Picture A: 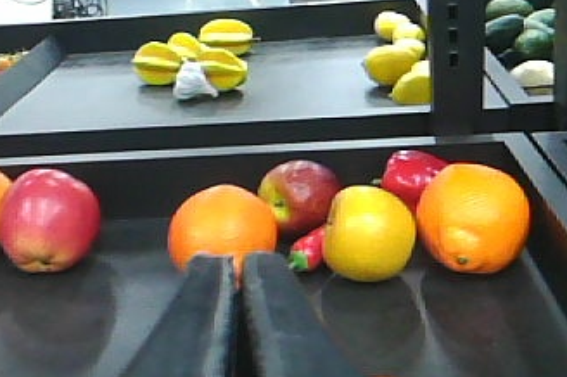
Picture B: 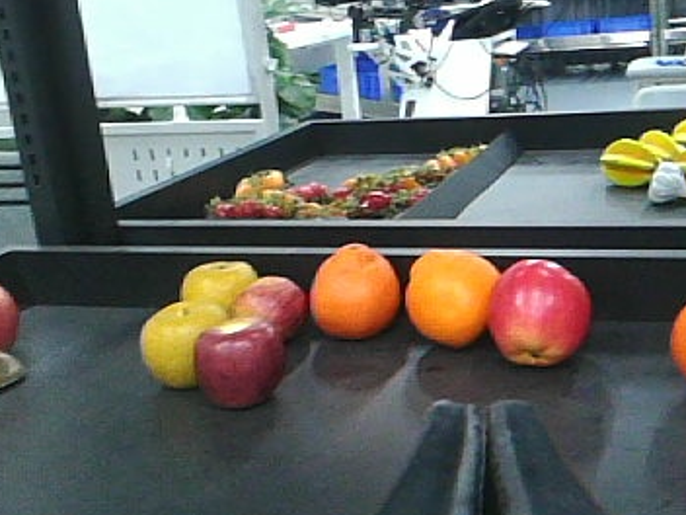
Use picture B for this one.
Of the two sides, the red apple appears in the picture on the right.
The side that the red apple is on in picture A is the left.
